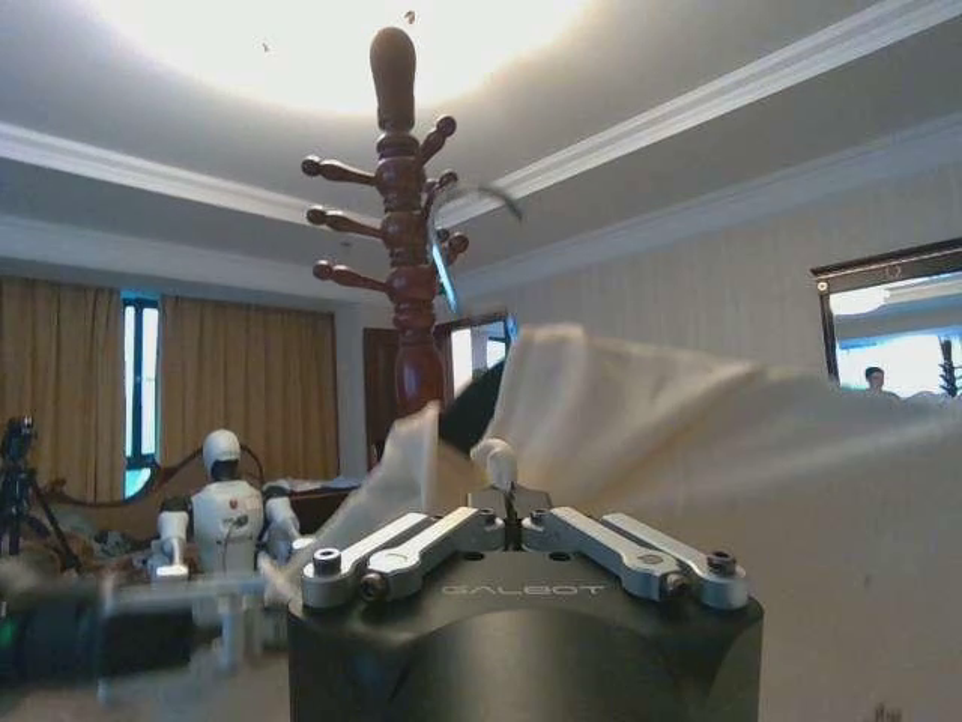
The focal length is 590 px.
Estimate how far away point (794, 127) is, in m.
2.868
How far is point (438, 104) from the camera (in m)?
2.738
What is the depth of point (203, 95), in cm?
260.7
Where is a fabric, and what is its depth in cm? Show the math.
Pixel: (62, 331)
Edges: (62, 285), (62, 477)
Apparent size = 477 - 285 = 192 px
Actual size ≈ 130.2 cm
Distance from the camera = focal length * actual size / apparent size = 590 * 130.2 / 192 = 400.1 cm
